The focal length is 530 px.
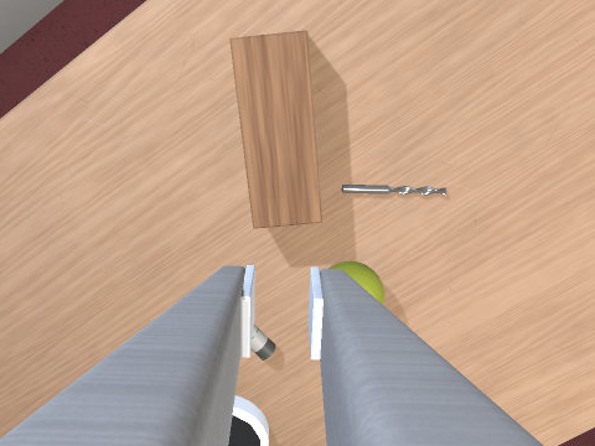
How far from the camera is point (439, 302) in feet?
1.576

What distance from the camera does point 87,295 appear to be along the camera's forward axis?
471 mm

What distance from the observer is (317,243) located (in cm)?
45.9

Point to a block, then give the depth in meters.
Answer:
[278, 128], 0.378 meters

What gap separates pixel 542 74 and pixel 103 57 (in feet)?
1.111

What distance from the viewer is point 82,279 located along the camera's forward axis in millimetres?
466

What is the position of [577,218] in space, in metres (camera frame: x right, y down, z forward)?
(0.236, -0.004, 0.456)

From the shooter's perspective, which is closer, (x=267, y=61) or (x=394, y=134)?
(x=267, y=61)

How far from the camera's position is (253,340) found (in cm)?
46.9

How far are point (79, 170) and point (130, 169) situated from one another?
0.042 m

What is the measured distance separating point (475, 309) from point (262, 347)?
19.5 cm

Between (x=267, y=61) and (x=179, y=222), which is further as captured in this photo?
(x=179, y=222)

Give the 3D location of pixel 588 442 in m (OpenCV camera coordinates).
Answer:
(0.903, 0.684, 1.678)

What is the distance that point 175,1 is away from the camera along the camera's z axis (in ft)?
1.287

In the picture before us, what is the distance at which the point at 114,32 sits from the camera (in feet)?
1.307

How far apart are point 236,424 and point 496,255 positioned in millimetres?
277

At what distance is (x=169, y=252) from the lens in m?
0.459
